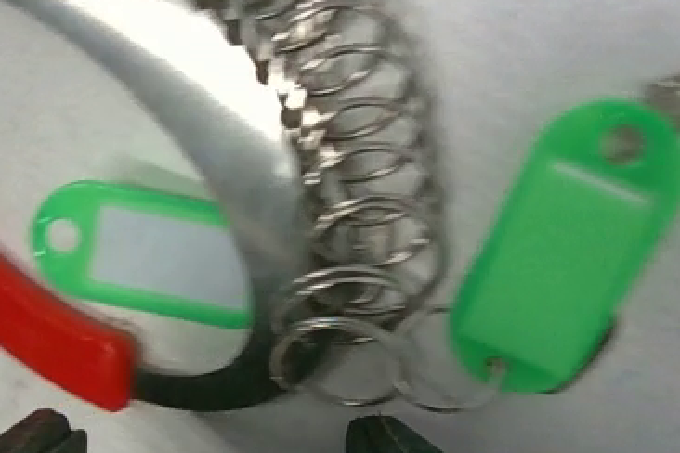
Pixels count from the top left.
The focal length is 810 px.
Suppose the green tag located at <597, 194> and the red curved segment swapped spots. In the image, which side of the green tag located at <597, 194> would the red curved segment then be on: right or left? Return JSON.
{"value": "right"}
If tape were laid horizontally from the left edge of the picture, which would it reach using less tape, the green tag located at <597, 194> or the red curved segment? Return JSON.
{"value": "the red curved segment"}
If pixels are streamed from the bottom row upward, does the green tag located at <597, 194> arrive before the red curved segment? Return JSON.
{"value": "no"}
